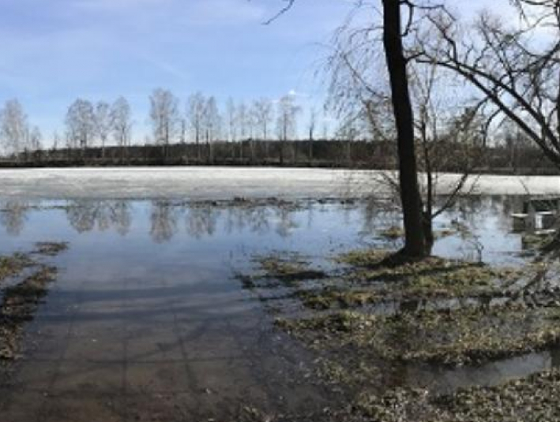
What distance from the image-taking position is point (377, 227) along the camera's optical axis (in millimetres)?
21422

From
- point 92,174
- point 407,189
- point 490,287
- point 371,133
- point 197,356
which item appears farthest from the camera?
point 92,174

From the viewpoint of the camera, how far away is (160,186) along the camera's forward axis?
41.8m

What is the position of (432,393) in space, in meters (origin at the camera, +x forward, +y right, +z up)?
(6.29, 1.35, -1.62)

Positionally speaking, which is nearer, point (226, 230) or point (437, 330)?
point (437, 330)

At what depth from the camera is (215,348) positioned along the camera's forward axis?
7.77 m

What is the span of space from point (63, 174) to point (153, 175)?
7528 mm

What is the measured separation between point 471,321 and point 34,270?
7638 millimetres

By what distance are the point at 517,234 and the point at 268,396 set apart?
15049 mm

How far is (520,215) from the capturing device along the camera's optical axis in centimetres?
2144

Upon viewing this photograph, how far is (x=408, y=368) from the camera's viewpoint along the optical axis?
703 centimetres

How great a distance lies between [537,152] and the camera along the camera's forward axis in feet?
43.9

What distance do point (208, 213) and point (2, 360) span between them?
18.1 metres

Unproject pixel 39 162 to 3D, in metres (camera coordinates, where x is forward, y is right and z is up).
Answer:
(77.65, -26.57, 5.40)

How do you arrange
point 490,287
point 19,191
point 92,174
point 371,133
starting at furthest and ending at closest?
point 92,174
point 19,191
point 371,133
point 490,287

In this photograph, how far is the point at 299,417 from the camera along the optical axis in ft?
19.0

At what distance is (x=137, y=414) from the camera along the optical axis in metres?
5.82

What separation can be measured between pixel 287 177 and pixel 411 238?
1508 inches

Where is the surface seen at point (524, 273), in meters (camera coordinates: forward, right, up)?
(12.46, 4.26, -1.09)

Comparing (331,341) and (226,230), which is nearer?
(331,341)

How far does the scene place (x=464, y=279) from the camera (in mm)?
11524

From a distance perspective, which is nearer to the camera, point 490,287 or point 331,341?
point 331,341

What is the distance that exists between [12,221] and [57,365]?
1633 cm
